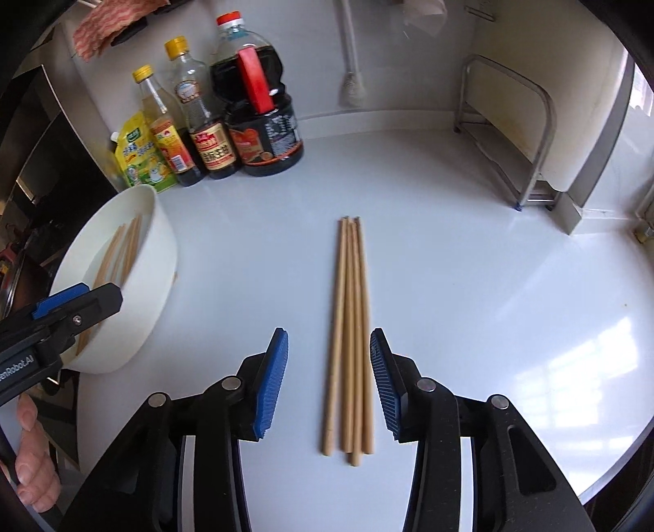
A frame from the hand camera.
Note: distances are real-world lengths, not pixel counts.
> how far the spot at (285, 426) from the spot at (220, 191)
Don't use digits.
three hundred forty-four millimetres
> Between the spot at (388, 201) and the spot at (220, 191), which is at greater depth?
the spot at (220, 191)
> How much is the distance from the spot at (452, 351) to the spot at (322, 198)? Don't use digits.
two hundred thirty-three millimetres
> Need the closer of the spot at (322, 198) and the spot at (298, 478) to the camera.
the spot at (298, 478)
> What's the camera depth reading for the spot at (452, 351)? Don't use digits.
one hundred ninety-three millimetres
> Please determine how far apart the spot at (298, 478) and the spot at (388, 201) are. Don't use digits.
three hundred six millimetres
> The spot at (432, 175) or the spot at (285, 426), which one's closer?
the spot at (285, 426)
